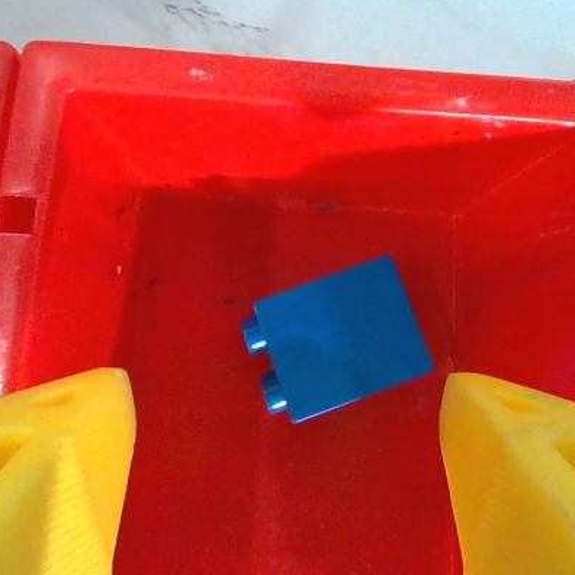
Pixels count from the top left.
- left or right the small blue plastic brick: right
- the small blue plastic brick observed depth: 0.145m
